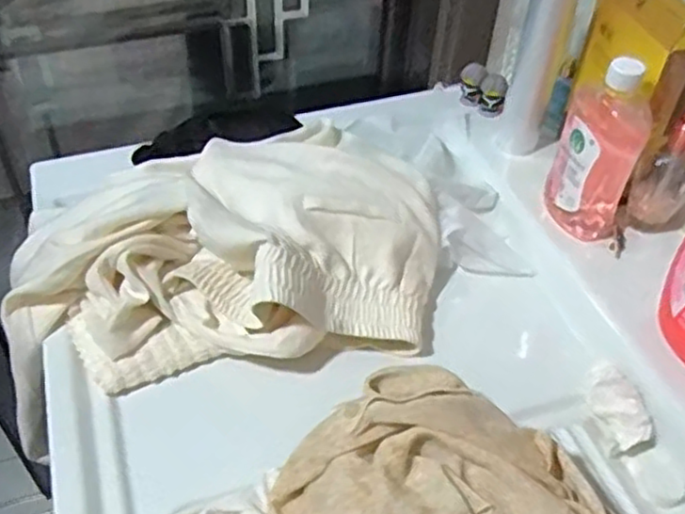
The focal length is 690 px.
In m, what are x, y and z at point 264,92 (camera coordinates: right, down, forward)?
(-0.100, -0.210, 0.885)

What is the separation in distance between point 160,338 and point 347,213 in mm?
205

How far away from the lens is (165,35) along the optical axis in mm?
892

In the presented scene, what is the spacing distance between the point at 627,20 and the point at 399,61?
0.29 metres

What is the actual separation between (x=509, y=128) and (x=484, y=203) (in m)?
0.11

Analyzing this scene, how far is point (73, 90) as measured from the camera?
2.766 ft

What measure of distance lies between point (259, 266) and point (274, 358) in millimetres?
84

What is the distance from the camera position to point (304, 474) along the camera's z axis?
47.4 cm

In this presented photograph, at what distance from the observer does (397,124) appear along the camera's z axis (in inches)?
32.66

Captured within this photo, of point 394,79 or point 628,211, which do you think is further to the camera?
point 394,79

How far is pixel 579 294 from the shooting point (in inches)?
28.84

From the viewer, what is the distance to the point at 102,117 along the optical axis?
2.866 feet

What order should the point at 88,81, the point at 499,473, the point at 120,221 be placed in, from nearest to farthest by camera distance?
the point at 499,473 → the point at 120,221 → the point at 88,81

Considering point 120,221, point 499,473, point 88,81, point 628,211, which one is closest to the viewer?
point 499,473

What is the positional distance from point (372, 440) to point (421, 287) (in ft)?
0.73

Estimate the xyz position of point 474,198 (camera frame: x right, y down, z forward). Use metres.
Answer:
(0.147, -0.066, 0.781)

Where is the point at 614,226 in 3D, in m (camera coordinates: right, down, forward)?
(0.285, -0.032, 0.741)

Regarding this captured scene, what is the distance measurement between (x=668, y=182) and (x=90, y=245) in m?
0.56

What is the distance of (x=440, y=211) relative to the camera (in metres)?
0.74

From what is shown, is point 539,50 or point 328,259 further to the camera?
point 539,50

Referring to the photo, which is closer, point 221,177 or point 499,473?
point 499,473

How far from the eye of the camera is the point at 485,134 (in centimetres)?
83.5

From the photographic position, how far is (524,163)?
2.683 ft
